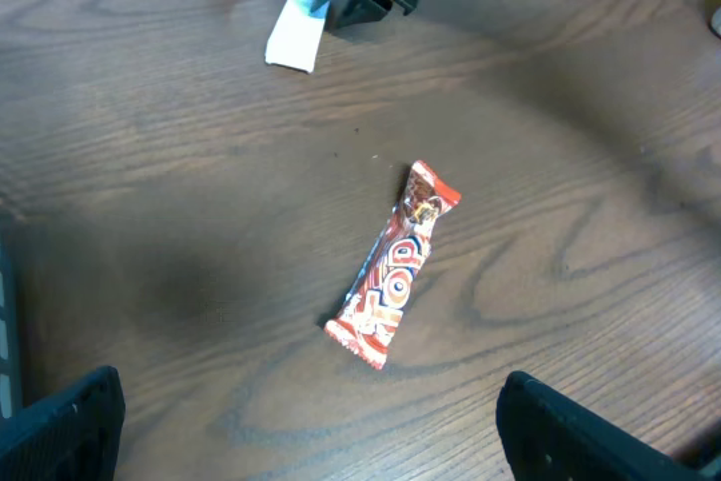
- Along the line the hand is pointing, how far ahead of the fingertips does the red snack packet at (365,325) lie?
- 206 millimetres
- how much left or right till im lined up with the red snack packet at (365,325)
- right by 41 millimetres
